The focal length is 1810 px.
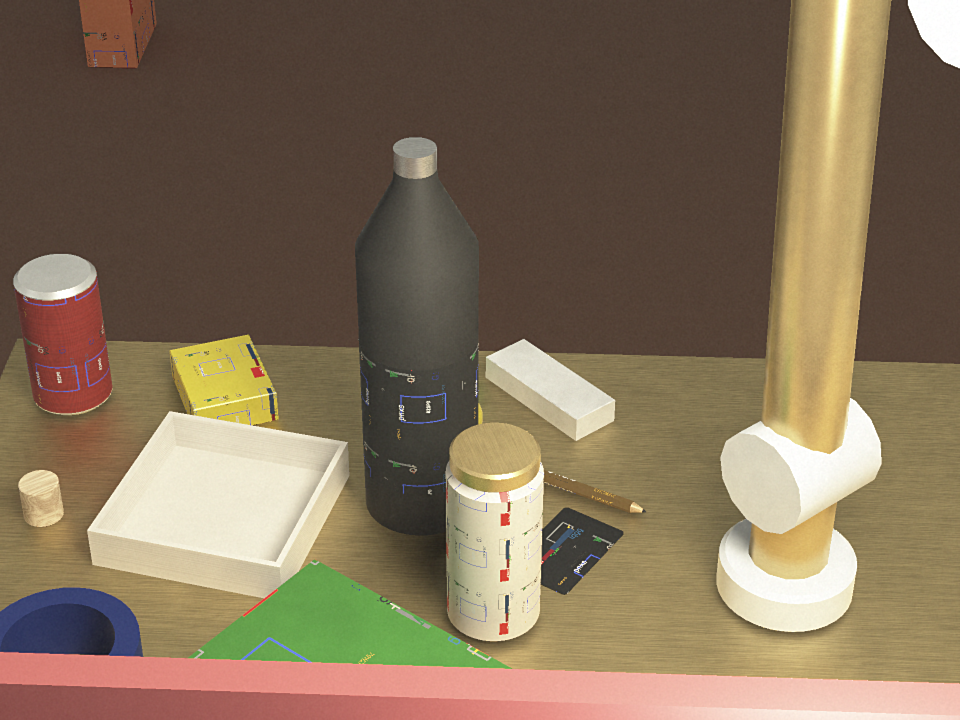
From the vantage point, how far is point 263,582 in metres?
1.317

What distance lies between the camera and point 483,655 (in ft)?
4.096

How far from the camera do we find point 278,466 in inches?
56.98

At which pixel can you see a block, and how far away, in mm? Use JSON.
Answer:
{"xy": [550, 389], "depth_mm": 1500}

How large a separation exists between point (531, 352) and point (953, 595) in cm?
41.2

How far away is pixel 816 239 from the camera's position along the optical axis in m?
1.138

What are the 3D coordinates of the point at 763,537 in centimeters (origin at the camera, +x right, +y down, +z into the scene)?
(20.1, 12.6, 128.5)

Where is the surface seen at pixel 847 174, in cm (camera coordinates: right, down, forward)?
(22.6, -11.4, 111.4)

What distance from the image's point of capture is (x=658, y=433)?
1.489 m

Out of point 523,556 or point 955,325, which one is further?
point 955,325

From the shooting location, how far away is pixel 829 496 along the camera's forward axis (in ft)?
4.064

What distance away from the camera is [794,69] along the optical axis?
1.093 metres

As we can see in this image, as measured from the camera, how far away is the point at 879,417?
4.947 feet

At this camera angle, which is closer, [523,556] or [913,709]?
[913,709]

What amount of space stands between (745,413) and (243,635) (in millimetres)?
482

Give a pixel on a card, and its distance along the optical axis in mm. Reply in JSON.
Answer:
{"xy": [573, 548], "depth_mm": 1371}

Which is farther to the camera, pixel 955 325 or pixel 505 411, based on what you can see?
pixel 955 325

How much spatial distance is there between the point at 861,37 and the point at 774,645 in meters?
0.452

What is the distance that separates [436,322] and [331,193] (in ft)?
7.959
